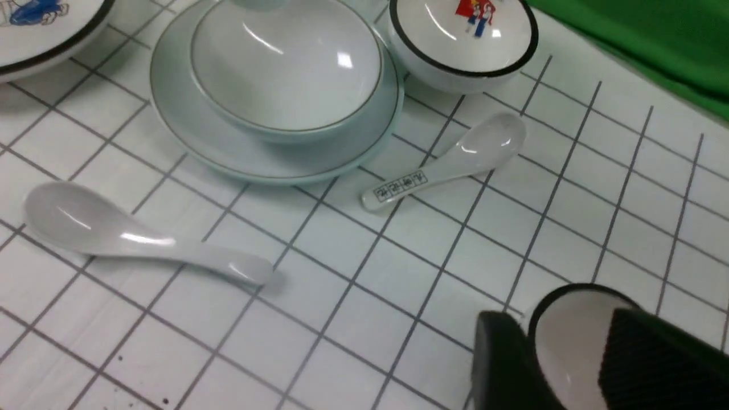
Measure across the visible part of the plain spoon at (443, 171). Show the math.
Real span ≈ 12.5 cm
Endpoints: (375, 211), (524, 124)
Apparent span = √((524 − 375)² + (211 − 124)²) = 173 px
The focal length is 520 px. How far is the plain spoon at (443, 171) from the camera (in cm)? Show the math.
Depth = focal length × real span / apparent span = 520 × 12.5 / 173 = 37.6 cm
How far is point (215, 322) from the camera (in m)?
0.31
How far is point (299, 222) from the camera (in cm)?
34.4
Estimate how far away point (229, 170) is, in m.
0.33
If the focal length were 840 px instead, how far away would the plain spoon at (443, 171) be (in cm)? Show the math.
Depth = focal length × real span / apparent span = 840 × 12.5 / 173 = 60.7 cm
